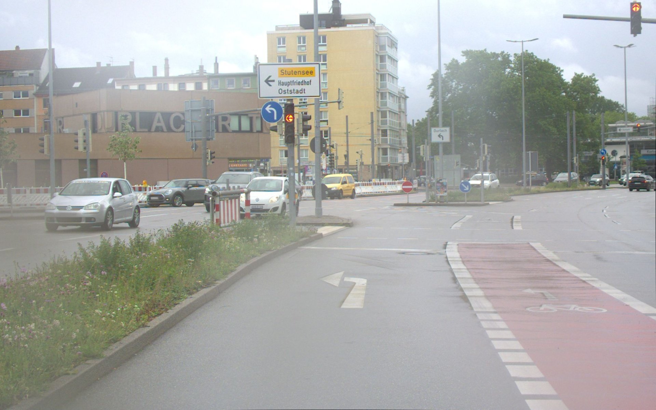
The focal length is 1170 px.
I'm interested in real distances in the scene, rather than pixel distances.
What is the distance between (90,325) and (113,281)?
3115 millimetres

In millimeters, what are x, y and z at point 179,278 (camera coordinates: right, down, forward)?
(-1793, 942, 14353)

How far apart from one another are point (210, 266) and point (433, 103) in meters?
44.4

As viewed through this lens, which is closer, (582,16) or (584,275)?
(584,275)

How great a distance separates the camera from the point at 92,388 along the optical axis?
26.9 ft

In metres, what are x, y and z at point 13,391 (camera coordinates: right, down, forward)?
(-1.94, 1.18, 7.29)

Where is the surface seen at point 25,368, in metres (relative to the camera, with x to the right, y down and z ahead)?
(-2.02, 1.12, 7.87)

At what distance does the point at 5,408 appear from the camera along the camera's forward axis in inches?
278

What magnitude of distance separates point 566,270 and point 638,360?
30.2 feet

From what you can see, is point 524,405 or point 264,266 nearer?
point 524,405

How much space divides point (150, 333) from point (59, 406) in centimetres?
311

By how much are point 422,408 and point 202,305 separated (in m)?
5.37

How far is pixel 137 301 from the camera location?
12.3m

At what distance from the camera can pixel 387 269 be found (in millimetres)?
18649

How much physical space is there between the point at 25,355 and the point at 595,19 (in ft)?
79.8

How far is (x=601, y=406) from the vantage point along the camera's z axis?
7823 mm

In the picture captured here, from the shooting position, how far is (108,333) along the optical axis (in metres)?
9.41

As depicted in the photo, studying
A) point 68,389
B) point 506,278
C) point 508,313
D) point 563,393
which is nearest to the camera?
point 68,389

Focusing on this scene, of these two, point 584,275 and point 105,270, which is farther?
point 584,275

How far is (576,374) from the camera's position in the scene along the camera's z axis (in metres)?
9.10

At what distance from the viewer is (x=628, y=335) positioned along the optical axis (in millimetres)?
11312

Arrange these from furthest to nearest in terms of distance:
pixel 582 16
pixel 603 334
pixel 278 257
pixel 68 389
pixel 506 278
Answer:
pixel 582 16, pixel 278 257, pixel 506 278, pixel 603 334, pixel 68 389

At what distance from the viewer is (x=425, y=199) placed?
59.3 m
